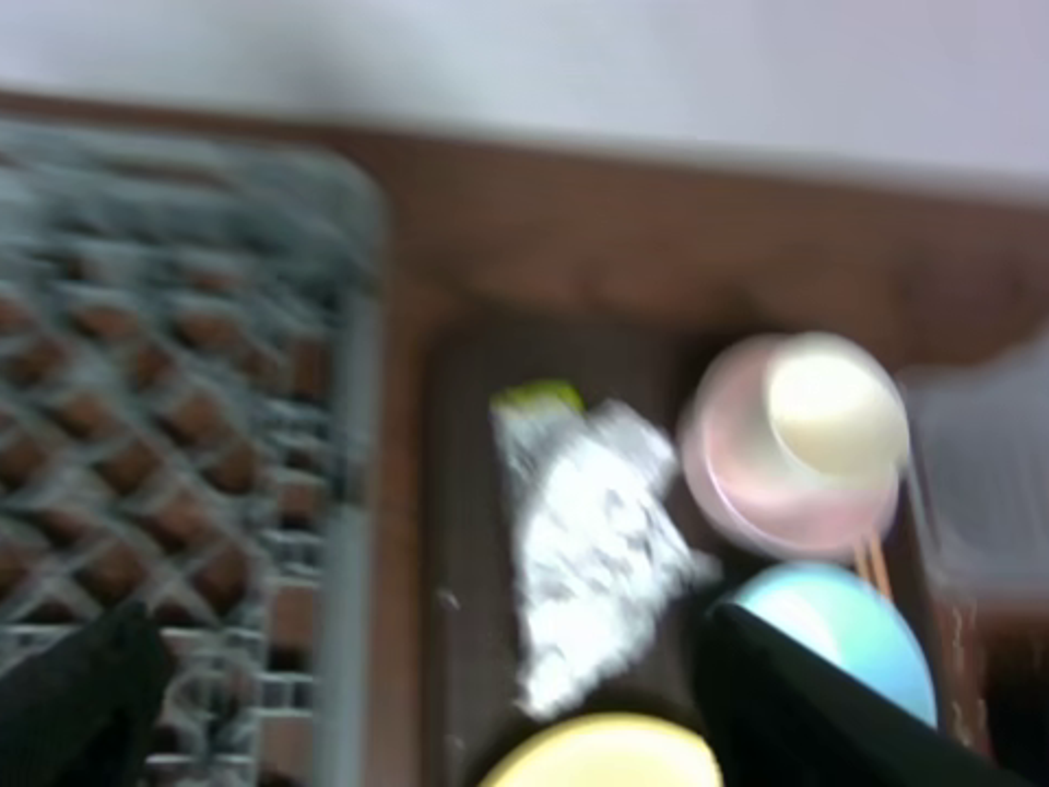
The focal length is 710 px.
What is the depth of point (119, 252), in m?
0.395
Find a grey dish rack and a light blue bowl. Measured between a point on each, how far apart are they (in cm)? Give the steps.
Grey dish rack: at (51, 307), depth ≈ 38.0 cm
Light blue bowl: at (807, 597), depth ≈ 38.1 cm
Gap in the image plane ≈ 43.7 cm
Depth gap = 38.1 - 38.0 = 0.1 cm
Total distance = sqrt(gap in the image plane^2 + depth gap^2) = sqrt(43.7^2 + 0.1^2) = 43.7 cm
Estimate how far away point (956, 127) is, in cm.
48.0
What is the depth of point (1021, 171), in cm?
52.9
